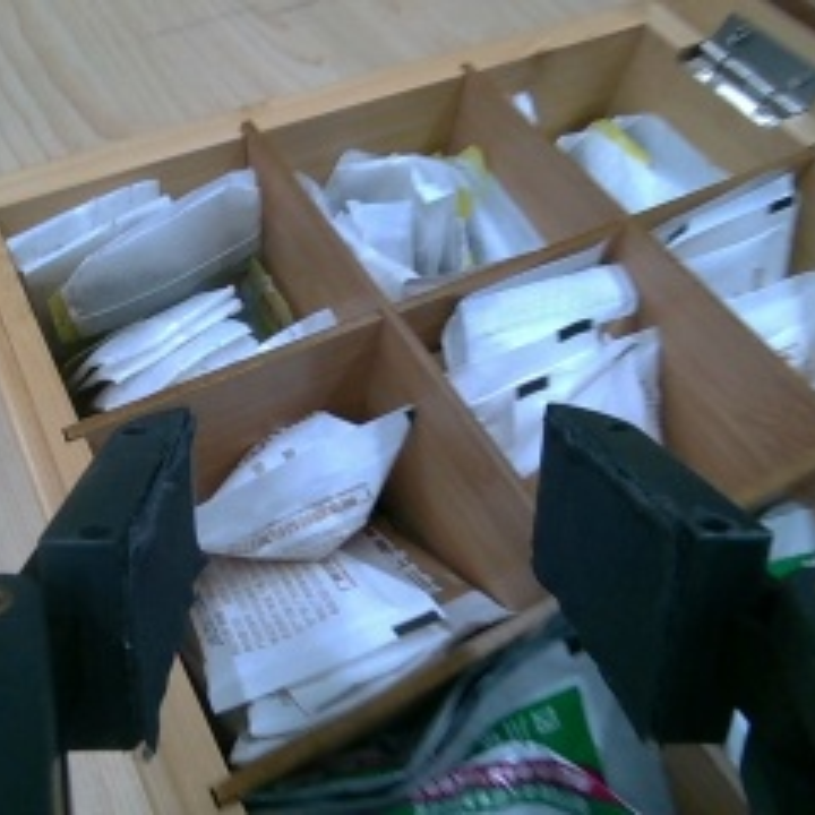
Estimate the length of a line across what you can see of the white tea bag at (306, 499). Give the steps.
True size ≈ 3.0 cm
Edge pixels: (300, 423), (311, 559)
Size in pixels = √((311 - 300)² + (559 - 423)²) = 136 px
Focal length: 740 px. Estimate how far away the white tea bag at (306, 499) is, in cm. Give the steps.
Depth = focal length · true size / size in pixels = 740 · 3.0 / 136 = 16.3 cm
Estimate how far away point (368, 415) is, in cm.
18.3
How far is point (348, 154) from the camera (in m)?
0.212
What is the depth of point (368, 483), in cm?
16.5
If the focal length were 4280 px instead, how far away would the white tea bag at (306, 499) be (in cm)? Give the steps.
Depth = focal length · true size / size in pixels = 4280 · 3.0 / 136 = 94.4 cm
